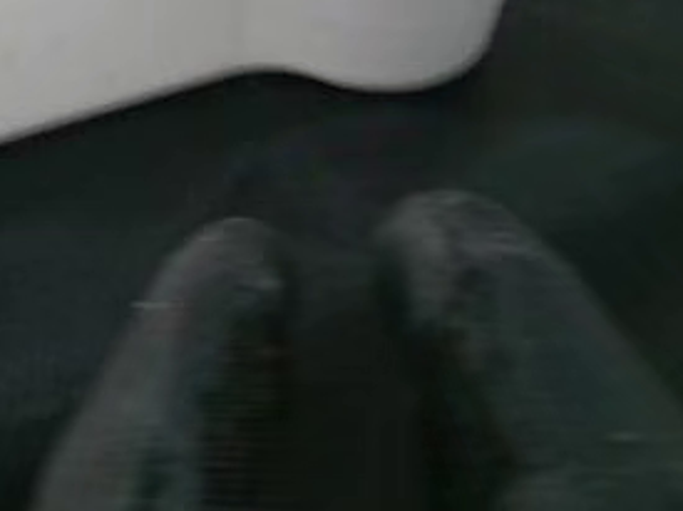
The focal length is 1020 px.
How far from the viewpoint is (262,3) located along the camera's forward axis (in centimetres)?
17.1

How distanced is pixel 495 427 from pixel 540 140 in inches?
4.63

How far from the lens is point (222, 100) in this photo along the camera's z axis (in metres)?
0.175

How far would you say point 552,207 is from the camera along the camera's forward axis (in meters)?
0.169

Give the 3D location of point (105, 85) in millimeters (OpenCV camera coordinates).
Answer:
(-39, -28, 165)

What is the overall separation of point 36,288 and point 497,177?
77 mm

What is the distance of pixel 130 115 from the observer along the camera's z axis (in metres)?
0.170

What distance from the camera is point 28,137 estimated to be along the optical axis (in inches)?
6.45

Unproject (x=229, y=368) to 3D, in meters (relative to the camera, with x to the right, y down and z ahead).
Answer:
(-0.008, 0.008, 0.076)

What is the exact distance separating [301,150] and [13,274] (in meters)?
0.051

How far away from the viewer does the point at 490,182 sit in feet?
0.556

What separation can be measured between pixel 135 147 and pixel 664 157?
0.303ft

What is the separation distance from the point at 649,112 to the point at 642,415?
0.130 metres

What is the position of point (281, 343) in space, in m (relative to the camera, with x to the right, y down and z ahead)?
(-0.005, 0.007, 0.084)

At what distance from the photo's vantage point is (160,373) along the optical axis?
0.241 ft

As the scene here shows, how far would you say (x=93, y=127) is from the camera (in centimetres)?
16.7

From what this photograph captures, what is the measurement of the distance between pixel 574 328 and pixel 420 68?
0.368 feet

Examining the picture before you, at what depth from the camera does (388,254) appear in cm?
8.9
